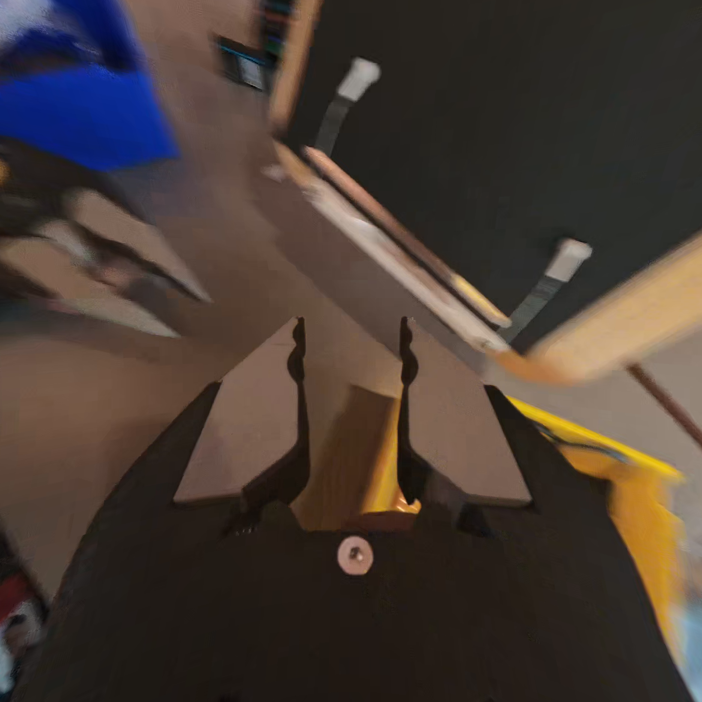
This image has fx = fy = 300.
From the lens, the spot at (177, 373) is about 30 cm away.
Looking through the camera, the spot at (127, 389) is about 29 cm away.
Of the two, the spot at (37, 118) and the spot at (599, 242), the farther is the spot at (37, 118).
